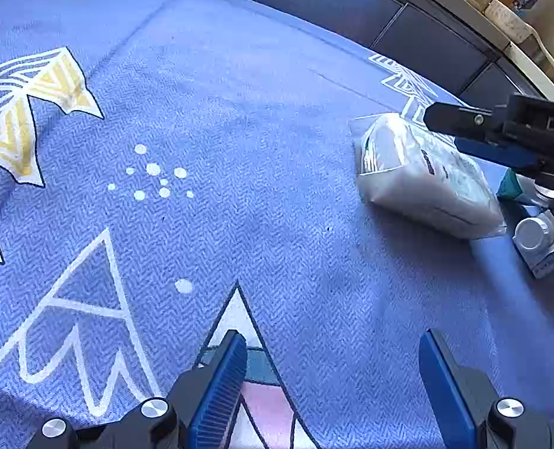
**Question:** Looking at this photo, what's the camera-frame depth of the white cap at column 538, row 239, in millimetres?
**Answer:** 230 mm.

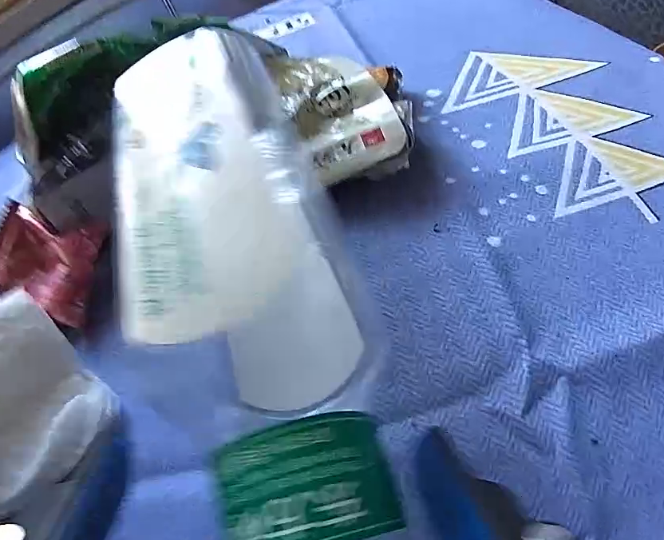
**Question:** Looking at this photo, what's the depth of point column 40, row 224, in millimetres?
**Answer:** 210 mm.

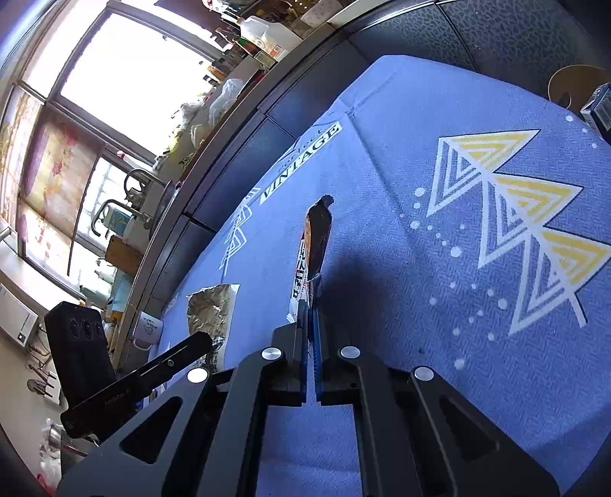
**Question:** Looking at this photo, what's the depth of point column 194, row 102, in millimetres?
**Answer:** 899 mm.

